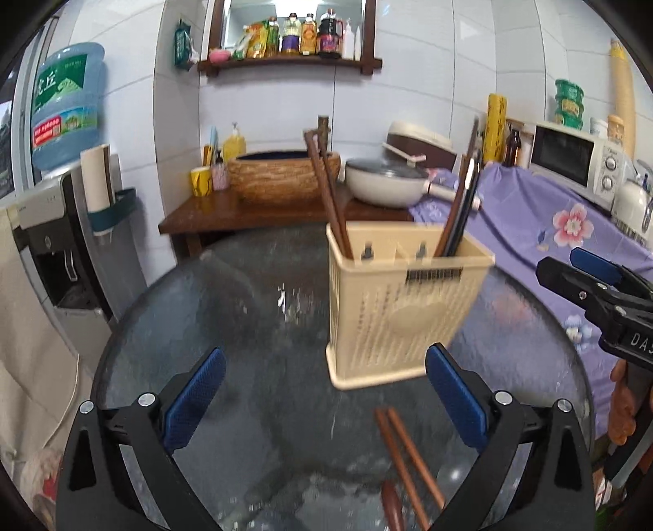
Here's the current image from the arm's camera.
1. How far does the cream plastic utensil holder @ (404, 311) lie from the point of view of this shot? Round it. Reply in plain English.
The range from the camera to the cream plastic utensil holder @ (404, 311) is 20 cm.
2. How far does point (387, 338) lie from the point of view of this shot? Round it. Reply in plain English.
The range from the camera to point (387, 338) is 21 cm.
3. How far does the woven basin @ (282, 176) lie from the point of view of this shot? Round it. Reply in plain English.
The range from the camera to the woven basin @ (282, 176) is 65 cm.
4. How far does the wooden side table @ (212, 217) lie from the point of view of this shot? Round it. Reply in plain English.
The range from the camera to the wooden side table @ (212, 217) is 68 cm.
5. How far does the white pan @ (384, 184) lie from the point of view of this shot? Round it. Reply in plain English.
The range from the camera to the white pan @ (384, 184) is 69 cm.
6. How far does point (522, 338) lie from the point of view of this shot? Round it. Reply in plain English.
The range from the camera to point (522, 338) is 31 cm.
